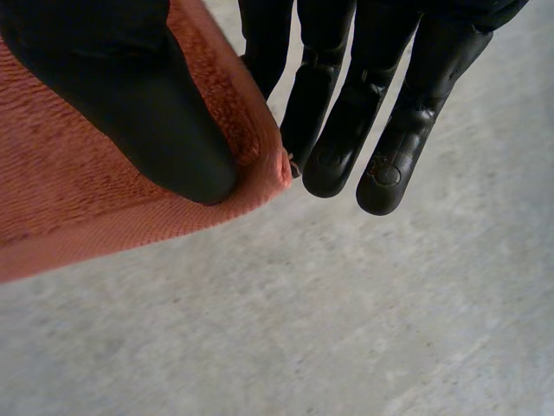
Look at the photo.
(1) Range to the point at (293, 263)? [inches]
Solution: Approximately 24.5 in
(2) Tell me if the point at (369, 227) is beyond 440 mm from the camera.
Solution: Yep
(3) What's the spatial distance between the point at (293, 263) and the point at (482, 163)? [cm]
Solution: Approximately 48.9 cm
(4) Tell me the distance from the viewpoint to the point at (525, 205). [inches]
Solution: Approximately 32.6 in
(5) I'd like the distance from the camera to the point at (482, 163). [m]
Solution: Approximately 0.753 m
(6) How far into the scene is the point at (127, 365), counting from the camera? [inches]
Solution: Approximately 21.2 in
